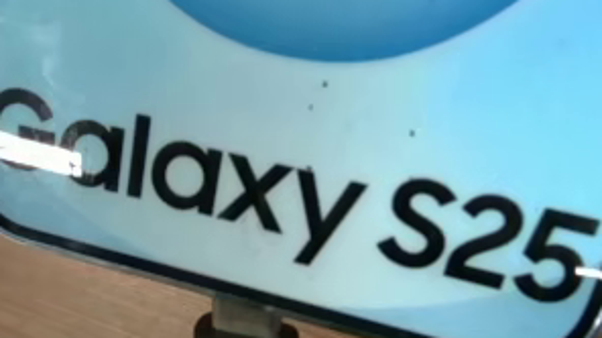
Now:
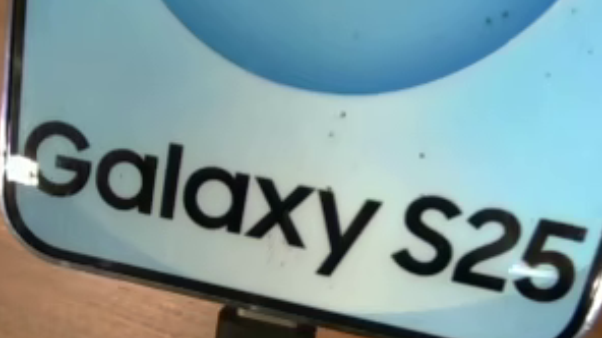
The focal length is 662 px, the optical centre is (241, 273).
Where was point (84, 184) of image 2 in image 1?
moved
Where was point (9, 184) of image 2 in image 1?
moved
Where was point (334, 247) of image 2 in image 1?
moved
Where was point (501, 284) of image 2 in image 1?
moved
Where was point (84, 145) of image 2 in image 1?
moved
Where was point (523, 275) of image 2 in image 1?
moved
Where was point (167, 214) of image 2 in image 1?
moved
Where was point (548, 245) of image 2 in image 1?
moved
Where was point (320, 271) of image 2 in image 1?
moved
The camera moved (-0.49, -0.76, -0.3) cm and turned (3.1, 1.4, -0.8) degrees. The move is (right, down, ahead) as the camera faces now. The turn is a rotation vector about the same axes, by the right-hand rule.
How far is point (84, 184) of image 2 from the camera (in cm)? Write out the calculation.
In image 1: it moved, so can't triangulate
Depth by eye ≈ 7.8 cm
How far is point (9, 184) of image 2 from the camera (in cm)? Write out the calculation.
In image 1: it moved, so can't triangulate
Depth by eye ≈ 8.0 cm
